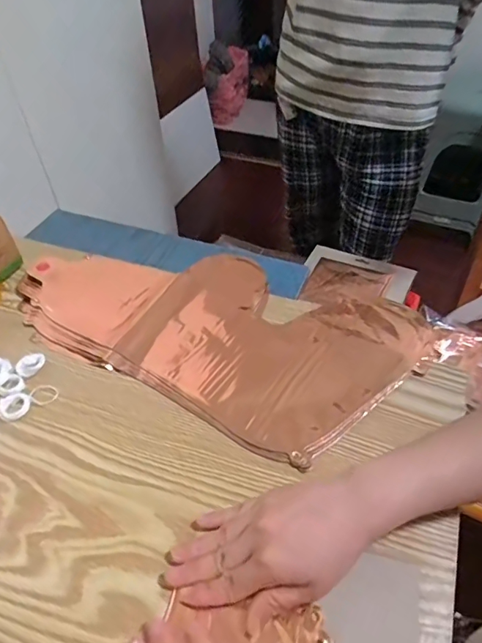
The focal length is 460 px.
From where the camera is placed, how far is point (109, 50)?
50.25 inches

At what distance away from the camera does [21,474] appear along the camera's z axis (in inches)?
15.68

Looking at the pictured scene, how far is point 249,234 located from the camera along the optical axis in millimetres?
1412

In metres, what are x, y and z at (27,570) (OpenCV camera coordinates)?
(-0.160, 0.187, 0.345)

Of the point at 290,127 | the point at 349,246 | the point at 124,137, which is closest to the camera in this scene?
the point at 290,127

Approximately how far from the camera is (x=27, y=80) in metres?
1.33

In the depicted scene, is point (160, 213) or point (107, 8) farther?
point (160, 213)

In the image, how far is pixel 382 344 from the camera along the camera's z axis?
1.587 ft

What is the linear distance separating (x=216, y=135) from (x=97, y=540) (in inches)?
96.96

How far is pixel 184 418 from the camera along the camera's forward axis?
42.8 cm

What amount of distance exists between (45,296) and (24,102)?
115.2 centimetres

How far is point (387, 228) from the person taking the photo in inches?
41.27

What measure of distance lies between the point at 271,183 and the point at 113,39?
591mm

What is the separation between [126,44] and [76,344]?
110.2cm

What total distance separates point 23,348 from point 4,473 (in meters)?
0.14

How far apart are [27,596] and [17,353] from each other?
0.25 m

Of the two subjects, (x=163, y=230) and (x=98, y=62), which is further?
(x=163, y=230)

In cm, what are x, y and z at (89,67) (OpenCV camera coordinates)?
(-43.5, -73.0, 132.6)

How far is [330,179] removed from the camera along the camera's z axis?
1059mm

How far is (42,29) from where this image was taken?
123.7 cm

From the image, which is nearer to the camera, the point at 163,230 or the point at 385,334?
the point at 385,334

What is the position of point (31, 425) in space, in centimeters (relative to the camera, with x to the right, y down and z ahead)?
(-19.6, 9.7, 42.9)

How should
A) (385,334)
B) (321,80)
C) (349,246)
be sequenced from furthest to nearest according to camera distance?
(349,246) → (321,80) → (385,334)
